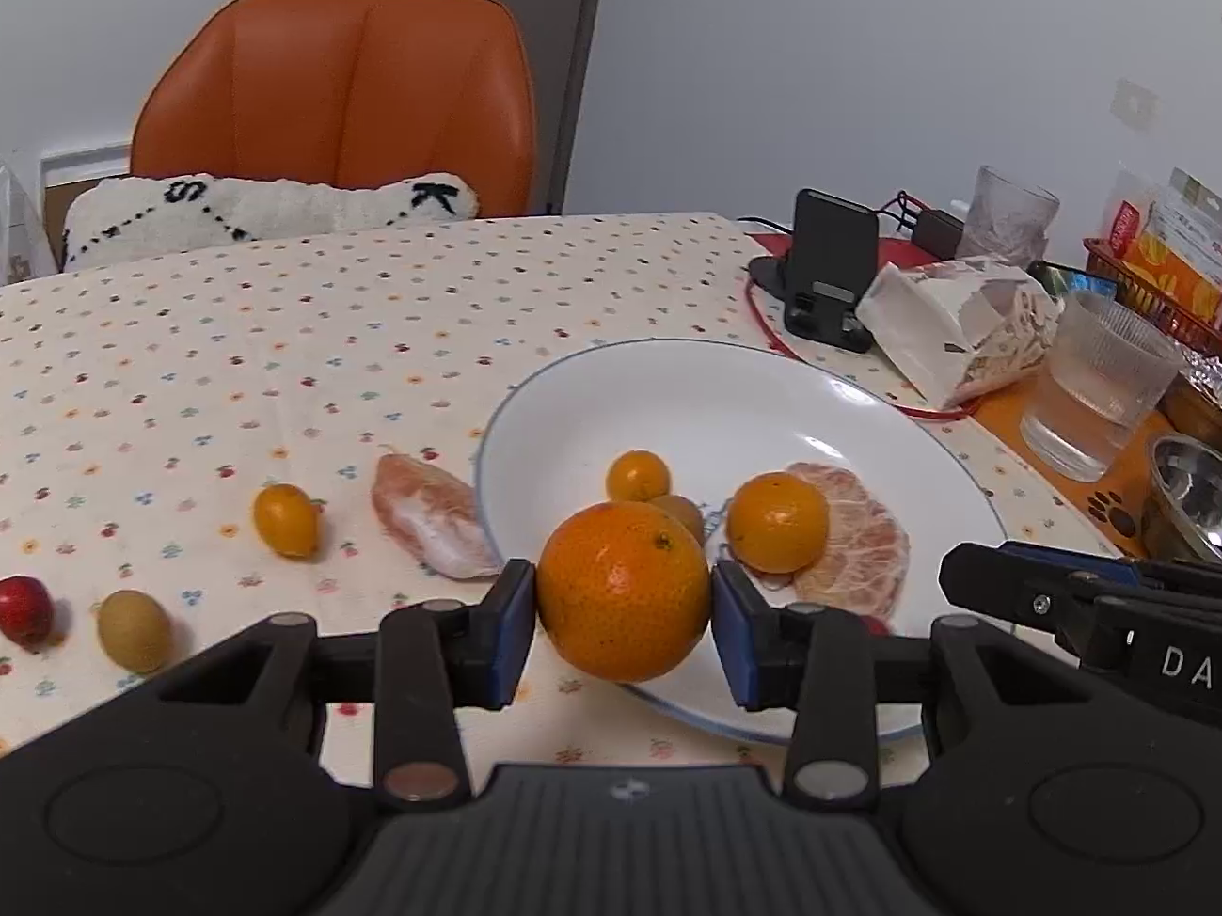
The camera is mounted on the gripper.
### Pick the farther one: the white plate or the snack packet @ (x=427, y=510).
the white plate

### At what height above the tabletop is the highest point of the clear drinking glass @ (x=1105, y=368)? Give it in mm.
91 millimetres

